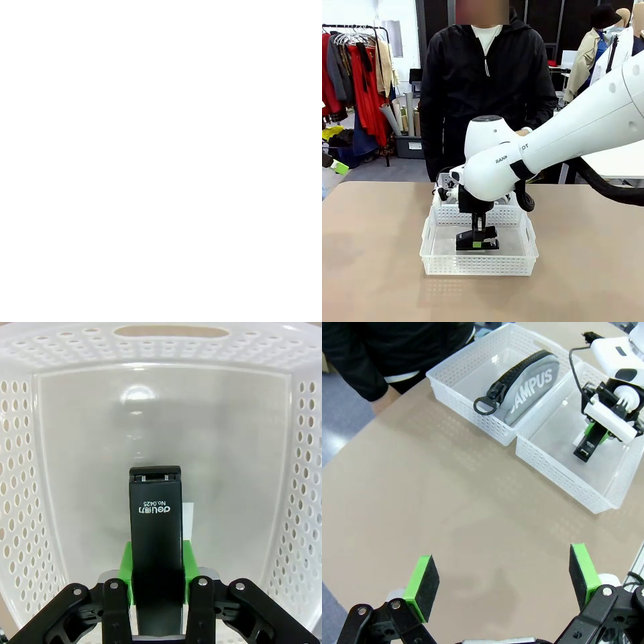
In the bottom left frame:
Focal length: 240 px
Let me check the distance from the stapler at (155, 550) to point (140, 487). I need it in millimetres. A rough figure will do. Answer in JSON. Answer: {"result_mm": 33}
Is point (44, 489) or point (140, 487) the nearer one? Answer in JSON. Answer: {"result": "point (140, 487)"}
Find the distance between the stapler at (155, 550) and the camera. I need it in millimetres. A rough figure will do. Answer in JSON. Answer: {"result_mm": 119}
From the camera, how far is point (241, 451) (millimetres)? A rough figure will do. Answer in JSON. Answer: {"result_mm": 170}
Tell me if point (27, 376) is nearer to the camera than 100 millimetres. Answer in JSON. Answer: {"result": false}
